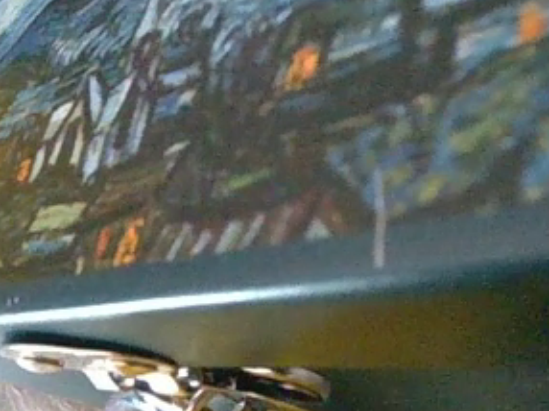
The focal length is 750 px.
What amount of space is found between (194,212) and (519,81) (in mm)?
22

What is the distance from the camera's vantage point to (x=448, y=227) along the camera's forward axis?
0.113 ft

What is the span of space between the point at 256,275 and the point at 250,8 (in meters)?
0.02

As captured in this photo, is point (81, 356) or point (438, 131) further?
point (81, 356)

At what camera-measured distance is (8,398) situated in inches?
8.24

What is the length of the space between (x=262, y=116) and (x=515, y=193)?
0.02 metres

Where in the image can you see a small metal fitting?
(95,363)

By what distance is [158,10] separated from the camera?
62 mm

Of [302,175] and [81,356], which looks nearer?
[302,175]

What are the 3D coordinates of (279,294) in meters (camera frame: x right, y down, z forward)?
(0.000, 0.005, 0.042)

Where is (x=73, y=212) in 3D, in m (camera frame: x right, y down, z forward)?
(-0.016, 0.001, 0.059)

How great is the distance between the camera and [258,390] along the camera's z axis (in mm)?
86

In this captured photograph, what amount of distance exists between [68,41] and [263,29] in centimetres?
3.5

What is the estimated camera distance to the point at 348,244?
0.04 meters

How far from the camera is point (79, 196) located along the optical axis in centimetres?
5.9

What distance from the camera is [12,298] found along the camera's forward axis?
63 mm

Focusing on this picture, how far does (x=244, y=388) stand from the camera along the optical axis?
0.09 meters
